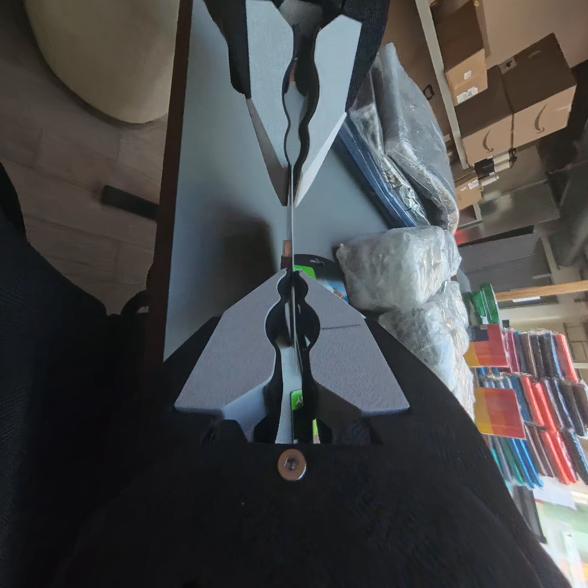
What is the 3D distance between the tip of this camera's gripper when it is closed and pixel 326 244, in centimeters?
18.9

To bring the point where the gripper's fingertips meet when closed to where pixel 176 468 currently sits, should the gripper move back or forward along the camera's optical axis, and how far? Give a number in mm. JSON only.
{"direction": "back", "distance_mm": 103}

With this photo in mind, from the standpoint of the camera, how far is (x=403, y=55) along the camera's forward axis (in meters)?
2.19

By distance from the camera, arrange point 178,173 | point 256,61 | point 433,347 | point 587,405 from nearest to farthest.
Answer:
point 256,61 < point 178,173 < point 433,347 < point 587,405

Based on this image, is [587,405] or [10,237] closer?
[10,237]

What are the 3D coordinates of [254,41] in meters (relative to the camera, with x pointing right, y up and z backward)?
(-0.021, 0.136, -0.133)

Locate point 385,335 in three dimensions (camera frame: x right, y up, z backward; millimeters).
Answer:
(33, -15, -89)

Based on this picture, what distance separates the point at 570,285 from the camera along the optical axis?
4818 mm

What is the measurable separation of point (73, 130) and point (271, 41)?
1.17 m

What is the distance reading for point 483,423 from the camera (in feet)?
1.73

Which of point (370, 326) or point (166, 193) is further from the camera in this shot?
point (166, 193)

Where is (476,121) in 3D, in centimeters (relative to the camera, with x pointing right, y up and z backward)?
(194.0, 183.3, -261.6)

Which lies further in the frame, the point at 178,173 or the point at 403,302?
the point at 403,302

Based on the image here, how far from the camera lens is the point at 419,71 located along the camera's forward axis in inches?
90.19

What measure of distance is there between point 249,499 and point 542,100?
12.297 feet

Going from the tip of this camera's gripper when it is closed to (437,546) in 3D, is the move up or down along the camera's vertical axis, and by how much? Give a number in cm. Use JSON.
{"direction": "down", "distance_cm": 5.5}

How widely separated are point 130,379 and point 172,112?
0.21 metres

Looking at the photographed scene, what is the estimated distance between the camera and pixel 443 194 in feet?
1.57

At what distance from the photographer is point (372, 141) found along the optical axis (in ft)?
1.15

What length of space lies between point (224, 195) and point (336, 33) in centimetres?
12.8

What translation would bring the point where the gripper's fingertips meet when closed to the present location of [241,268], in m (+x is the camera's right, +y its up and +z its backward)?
(-0.045, 0.009, -0.058)

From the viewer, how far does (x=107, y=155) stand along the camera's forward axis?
3.117 ft

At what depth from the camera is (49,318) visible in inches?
5.20

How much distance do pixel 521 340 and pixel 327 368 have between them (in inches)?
85.09

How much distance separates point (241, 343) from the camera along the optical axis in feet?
0.28

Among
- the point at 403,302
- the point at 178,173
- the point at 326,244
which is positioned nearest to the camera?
the point at 178,173

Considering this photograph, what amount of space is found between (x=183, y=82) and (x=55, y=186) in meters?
0.94
